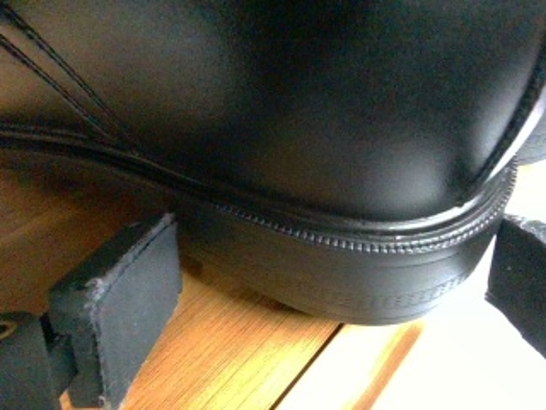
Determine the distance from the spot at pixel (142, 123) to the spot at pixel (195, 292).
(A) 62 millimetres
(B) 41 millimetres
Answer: (A) 62 millimetres
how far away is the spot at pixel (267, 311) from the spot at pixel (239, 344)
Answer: 13 millimetres
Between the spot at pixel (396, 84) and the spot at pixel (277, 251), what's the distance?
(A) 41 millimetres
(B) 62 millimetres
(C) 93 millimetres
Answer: (A) 41 millimetres
